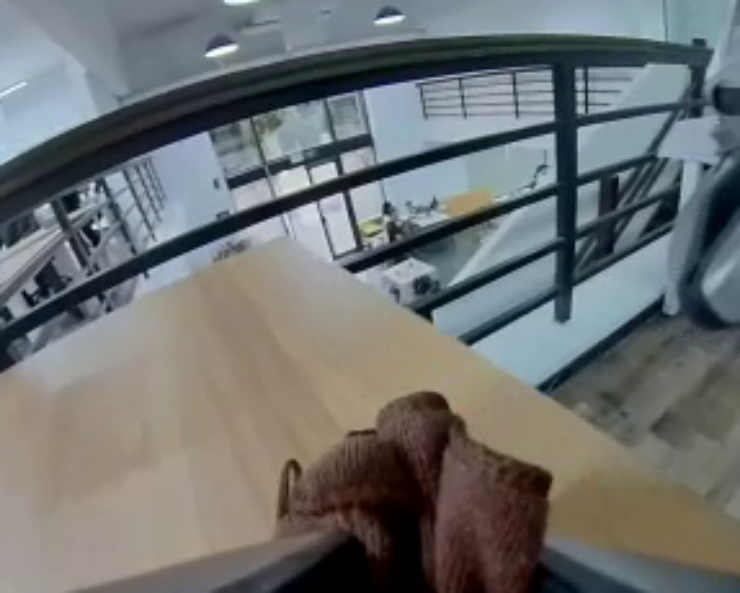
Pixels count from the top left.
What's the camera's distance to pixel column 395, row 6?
506.1cm, roughly.

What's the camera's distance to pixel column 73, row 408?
33.7cm, roughly.

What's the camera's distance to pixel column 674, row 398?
101.7cm, roughly.

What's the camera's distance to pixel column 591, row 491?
15.4cm, roughly.

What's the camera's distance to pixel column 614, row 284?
137.9cm, roughly.

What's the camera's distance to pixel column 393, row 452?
9.9cm, roughly.

